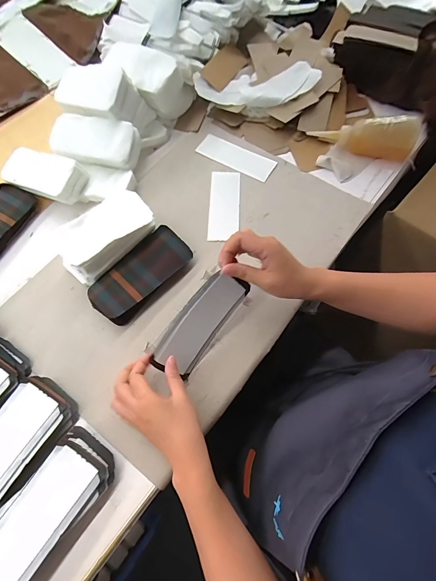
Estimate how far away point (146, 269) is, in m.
0.46
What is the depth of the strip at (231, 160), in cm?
56.7
